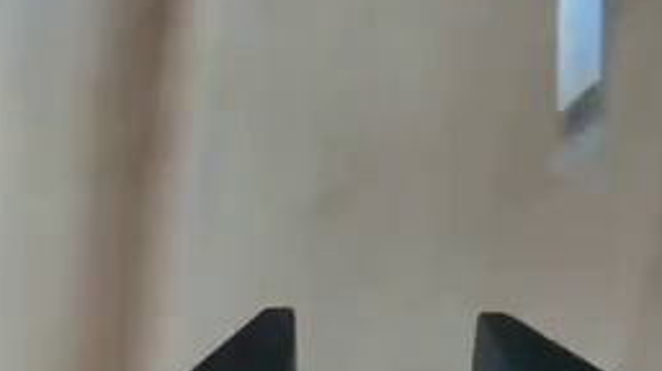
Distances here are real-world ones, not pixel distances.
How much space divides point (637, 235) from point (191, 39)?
0.084m

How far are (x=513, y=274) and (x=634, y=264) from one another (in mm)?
20

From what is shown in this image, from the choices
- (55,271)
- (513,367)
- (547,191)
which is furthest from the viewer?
(55,271)

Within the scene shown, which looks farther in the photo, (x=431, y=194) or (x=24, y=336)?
(x=24, y=336)

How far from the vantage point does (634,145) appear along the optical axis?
5.43 inches

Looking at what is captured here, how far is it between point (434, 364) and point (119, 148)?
2.79 inches

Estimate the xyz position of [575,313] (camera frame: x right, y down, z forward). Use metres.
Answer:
(0.043, 0.022, 0.145)

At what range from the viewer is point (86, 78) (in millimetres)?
156

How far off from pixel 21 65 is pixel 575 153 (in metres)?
0.102

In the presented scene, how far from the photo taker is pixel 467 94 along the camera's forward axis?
5.60 inches

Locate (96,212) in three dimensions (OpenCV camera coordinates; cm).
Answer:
(-4.5, 0.5, 16.0)

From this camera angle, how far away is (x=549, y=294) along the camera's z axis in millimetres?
145

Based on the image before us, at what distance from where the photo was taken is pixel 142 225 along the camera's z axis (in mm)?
159

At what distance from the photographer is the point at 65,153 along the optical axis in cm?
15.9

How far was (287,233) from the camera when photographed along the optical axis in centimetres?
15.3

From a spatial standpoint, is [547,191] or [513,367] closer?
[513,367]

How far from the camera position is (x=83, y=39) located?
15.5 cm

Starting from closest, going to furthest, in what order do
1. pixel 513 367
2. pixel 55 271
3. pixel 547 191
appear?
pixel 513 367
pixel 547 191
pixel 55 271

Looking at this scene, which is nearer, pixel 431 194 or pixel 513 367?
pixel 513 367

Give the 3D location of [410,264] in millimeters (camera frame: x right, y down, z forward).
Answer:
(14, 14, 149)

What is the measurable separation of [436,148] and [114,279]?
6.8 cm

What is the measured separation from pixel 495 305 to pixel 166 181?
6.4cm

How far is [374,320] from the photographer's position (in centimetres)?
15.3
